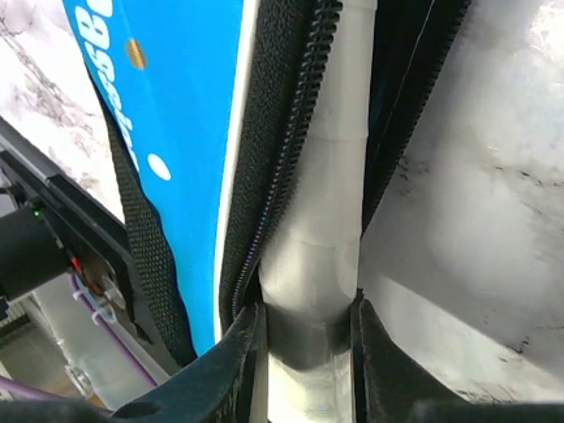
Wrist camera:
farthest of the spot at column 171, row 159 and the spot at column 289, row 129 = spot at column 171, row 159
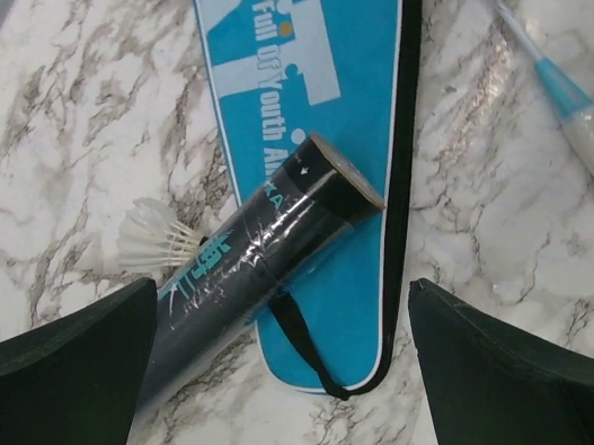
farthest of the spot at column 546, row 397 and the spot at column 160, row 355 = spot at column 160, row 355
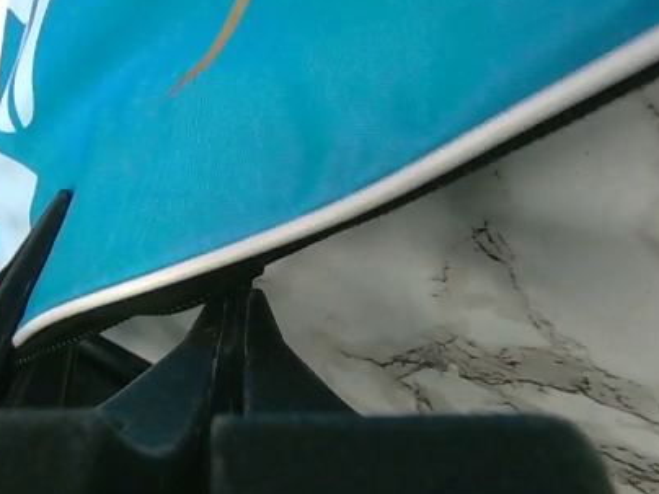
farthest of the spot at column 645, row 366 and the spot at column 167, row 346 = spot at column 167, row 346
